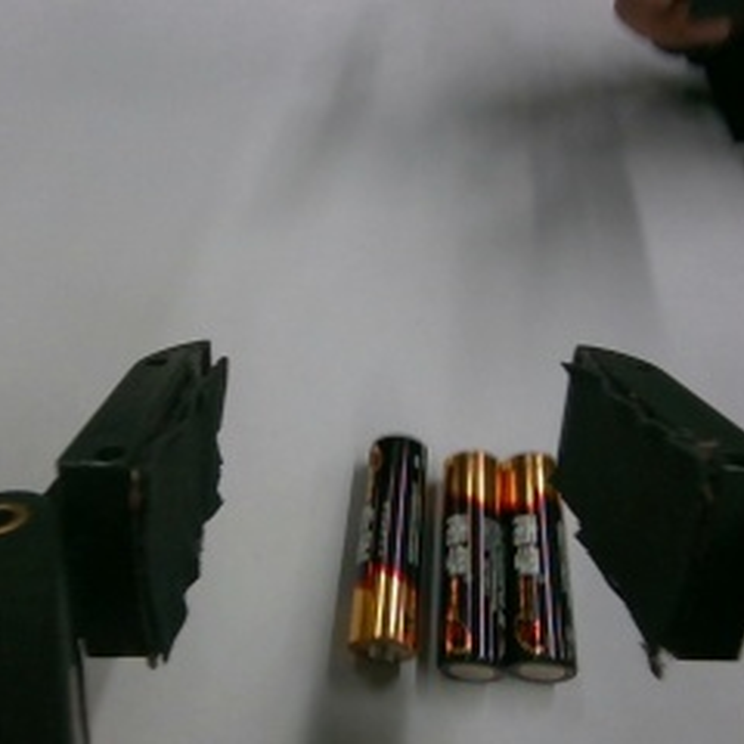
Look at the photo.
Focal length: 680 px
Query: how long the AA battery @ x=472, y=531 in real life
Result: 49 mm
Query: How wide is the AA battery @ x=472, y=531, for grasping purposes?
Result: 12 mm
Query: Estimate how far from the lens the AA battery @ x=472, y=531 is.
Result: 148 mm
